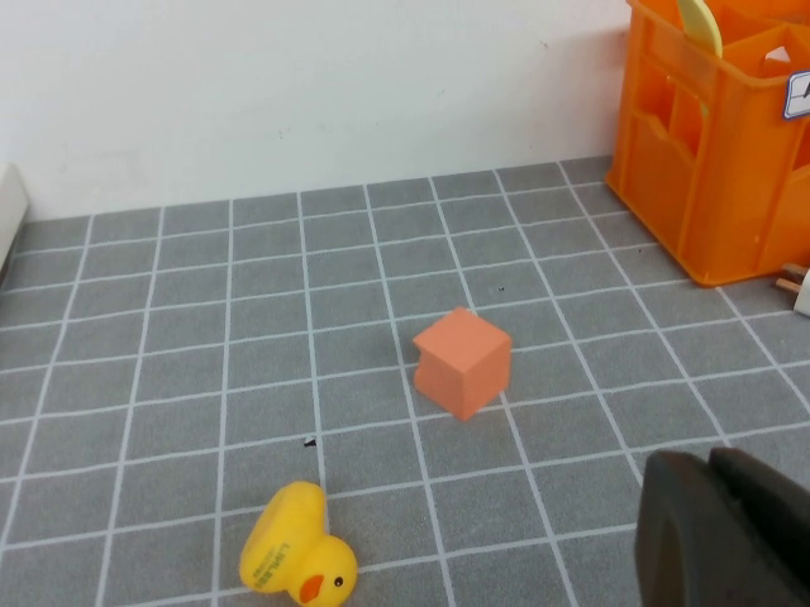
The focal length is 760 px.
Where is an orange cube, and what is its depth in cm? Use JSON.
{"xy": [462, 362], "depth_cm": 37.4}
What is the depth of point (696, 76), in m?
0.417
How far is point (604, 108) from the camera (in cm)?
56.6
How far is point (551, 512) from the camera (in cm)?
35.0
